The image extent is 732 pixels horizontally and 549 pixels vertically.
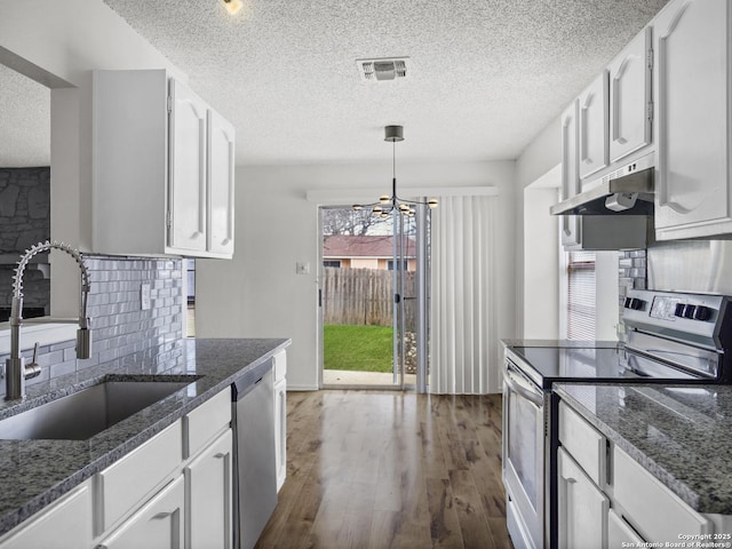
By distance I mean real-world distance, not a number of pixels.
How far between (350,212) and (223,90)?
8.18 feet

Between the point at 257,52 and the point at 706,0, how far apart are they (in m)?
2.02

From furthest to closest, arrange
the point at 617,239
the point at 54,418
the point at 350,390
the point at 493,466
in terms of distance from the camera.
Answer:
the point at 350,390 > the point at 493,466 > the point at 617,239 > the point at 54,418

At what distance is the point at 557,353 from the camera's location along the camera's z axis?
94.3 inches

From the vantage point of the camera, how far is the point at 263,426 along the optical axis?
2.42m

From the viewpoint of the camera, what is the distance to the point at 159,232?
7.07 ft

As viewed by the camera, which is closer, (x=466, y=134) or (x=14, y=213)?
(x=466, y=134)

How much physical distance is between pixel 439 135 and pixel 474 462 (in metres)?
2.62

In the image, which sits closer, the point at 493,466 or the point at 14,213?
the point at 493,466

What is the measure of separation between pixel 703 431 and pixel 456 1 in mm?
1880

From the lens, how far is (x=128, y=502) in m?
1.25

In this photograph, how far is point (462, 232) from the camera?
5.46m

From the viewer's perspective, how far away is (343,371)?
578 centimetres

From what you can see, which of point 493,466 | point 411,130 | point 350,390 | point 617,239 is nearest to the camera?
point 617,239

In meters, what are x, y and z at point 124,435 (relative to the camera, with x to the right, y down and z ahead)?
(-0.58, 0.39, 1.28)

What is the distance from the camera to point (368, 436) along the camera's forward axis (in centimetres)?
400

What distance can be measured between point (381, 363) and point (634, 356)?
11.5 feet

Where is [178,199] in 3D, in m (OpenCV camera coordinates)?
(-0.80, -0.32, 2.25)

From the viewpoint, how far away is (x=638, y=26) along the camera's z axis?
2480 mm

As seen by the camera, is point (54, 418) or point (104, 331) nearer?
point (54, 418)

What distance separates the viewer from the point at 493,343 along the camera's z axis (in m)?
5.45

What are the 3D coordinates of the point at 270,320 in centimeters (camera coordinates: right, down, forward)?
(-103, 50, 569)

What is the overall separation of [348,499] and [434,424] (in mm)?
1560
